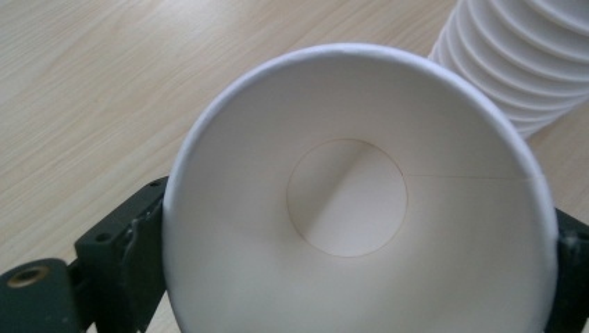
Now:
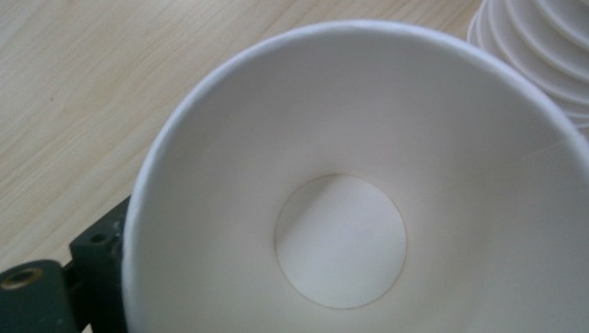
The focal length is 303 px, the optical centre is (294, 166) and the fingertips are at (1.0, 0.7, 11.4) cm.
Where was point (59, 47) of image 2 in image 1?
[104, 61]
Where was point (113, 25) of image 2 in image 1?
[151, 48]
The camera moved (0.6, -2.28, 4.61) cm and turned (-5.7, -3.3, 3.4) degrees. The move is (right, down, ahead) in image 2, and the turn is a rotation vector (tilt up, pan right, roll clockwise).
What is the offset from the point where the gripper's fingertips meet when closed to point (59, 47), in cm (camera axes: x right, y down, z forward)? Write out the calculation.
Same point in image 1: (104, 61)
Lens distortion: small
Corrected for the turn = (104, 61) rotated by (5.7, 3.3, -3.4) degrees = (114, 42)
Shift in x = 114 − 59 = 55 px
Pixels from centre = 114 − 294 = -180 px
Depth = (focal length × move right − pixels from centre × move ahead) ÷ shift = (303 × 0.6 − (-180) × 4.61) ÷ 55 = (181.8 − (-829.8)) ÷ 55 = 1011.6 ÷ 55 = 18.4 cm
Right of the camera ≈ -14.5 cm
Down from the camera ≈ -7.3 cm
Offset = (right, down, depth) − fingertips = (-14.5, -7.3, 18.4) − (1.0, 0.7, 11.4) = (-15.5, -8.0, 7.0) cm
Is that point where the fingertips would close? no
